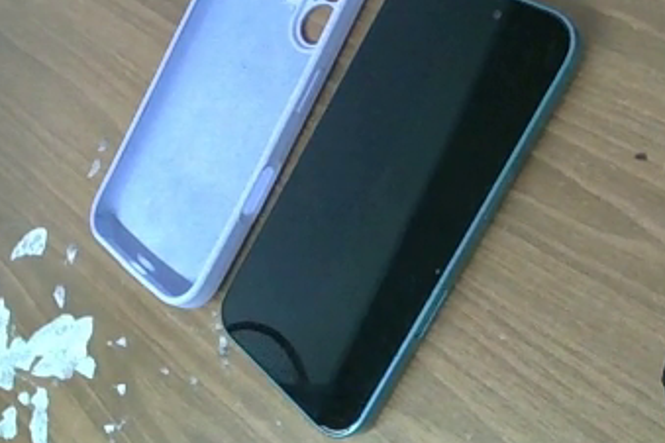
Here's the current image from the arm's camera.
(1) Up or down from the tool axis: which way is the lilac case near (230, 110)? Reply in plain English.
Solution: In the tool frame, pointing straight at the lilac case near (230, 110) requires the gripper to move down.
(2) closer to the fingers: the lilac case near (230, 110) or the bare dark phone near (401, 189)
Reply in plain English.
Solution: Among the lilac case near (230, 110) and the bare dark phone near (401, 189), the end effector's fingertips are closer to the bare dark phone.
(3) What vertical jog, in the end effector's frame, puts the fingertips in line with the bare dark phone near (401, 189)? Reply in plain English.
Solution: In the gripper frame, the vertical correction needed to align with the bare dark phone near (401, 189) is 2.1 inches down.
